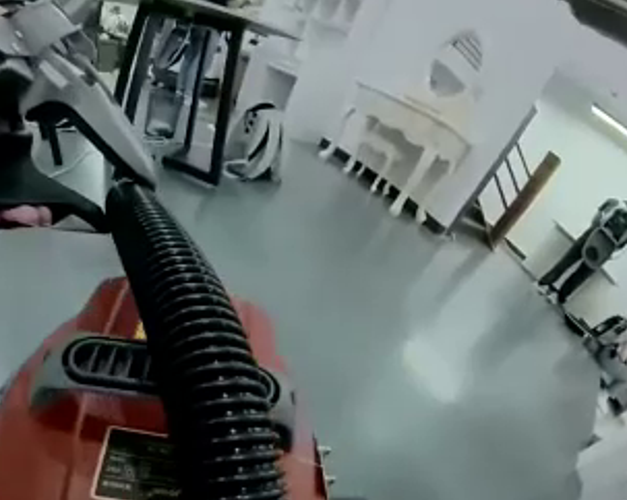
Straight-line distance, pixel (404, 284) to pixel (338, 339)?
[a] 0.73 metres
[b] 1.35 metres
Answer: a
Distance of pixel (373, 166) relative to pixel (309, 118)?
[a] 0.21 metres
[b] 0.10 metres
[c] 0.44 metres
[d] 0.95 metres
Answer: d
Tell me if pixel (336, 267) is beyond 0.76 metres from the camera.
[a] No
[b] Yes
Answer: b
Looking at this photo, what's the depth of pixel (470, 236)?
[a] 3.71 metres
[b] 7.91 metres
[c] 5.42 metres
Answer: a
